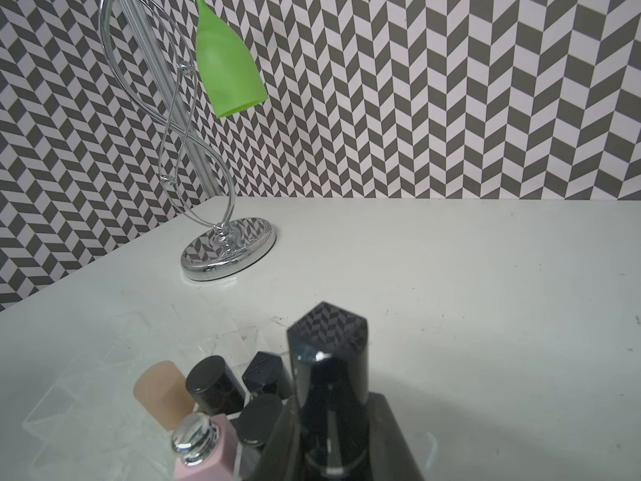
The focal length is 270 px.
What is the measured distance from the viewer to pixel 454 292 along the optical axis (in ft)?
0.845

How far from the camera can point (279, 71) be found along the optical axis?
49.1 cm

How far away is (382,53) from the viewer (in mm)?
394

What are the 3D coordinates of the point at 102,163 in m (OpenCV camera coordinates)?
(-0.461, -0.151, 0.572)

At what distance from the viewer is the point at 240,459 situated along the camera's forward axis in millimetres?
97

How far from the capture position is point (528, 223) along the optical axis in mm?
326

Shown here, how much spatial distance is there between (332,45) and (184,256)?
0.382 m

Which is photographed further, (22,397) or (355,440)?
(22,397)

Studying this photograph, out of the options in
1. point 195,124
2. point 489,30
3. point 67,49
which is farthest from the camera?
point 195,124

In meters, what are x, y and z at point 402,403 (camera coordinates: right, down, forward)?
(0.056, 0.105, 0.180)

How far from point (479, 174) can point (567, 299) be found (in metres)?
0.222

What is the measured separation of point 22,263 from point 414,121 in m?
0.716

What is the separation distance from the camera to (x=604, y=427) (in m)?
0.145

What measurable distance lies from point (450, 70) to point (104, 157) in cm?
66.6

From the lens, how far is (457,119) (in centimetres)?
38.1

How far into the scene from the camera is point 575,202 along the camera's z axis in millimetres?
341

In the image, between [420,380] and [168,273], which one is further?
[168,273]

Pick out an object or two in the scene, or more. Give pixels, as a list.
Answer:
- black lipstick (326, 362)
